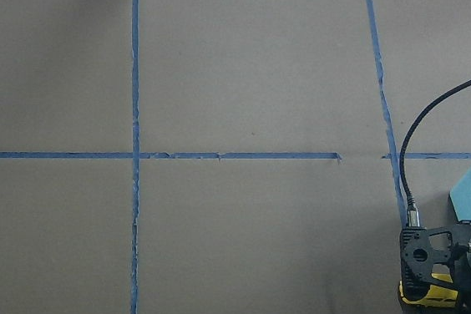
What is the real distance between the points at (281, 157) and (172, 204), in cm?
18.6
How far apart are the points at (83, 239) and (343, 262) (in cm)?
37.7
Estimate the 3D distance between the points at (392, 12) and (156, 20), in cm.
40.1
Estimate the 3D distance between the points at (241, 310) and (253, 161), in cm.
23.2
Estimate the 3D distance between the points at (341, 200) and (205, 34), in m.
0.357
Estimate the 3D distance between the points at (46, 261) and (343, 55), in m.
0.594
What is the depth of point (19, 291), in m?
0.822
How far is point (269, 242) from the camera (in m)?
0.853
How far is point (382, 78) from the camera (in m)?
0.948
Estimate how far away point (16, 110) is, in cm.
92.8
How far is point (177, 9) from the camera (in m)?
0.996
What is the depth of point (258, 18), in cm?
98.9
